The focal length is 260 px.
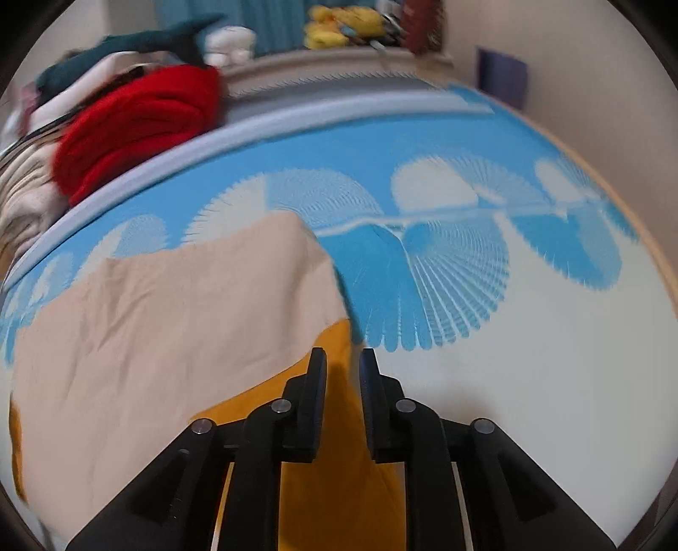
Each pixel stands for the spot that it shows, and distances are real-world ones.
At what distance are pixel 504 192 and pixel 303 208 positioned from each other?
30.6cm

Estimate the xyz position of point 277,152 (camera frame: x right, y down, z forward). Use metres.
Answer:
(-0.116, -0.251, 0.431)

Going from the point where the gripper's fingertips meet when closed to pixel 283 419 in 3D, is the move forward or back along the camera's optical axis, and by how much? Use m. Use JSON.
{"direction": "back", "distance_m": 0.056}

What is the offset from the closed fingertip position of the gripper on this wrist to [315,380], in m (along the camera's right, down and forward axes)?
(-0.010, -0.001, -0.034)

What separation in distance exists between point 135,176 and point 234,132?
0.280 m

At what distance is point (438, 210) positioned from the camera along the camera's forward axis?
0.309 metres

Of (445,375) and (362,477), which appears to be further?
(445,375)

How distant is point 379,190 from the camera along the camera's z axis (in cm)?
33.9

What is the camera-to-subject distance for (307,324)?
0.198m

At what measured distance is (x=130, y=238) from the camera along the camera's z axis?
0.345m

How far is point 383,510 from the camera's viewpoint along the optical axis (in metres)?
0.116

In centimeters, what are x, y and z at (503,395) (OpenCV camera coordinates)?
(13.9, 9.2, 17.9)

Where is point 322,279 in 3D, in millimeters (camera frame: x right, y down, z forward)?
(-15, -7, 219)

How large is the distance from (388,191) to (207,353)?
29.2cm

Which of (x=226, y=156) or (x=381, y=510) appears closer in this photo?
(x=381, y=510)

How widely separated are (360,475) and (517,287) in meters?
0.238

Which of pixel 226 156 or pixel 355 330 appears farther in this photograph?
pixel 226 156

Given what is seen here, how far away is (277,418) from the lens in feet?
0.235

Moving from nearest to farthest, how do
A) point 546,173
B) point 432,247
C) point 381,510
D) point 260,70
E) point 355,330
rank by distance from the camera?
point 381,510 → point 355,330 → point 432,247 → point 546,173 → point 260,70

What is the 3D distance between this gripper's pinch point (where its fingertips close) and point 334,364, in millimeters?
35

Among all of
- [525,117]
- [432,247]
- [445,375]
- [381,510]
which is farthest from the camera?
[525,117]

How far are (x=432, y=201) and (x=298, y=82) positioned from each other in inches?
36.82

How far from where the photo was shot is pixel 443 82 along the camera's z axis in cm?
70.2

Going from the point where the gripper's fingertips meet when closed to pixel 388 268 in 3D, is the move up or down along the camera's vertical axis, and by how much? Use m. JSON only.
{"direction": "up", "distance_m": 0.056}

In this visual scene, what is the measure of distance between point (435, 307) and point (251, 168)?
0.375 metres

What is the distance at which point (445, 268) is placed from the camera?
257 mm

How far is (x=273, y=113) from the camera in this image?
547mm
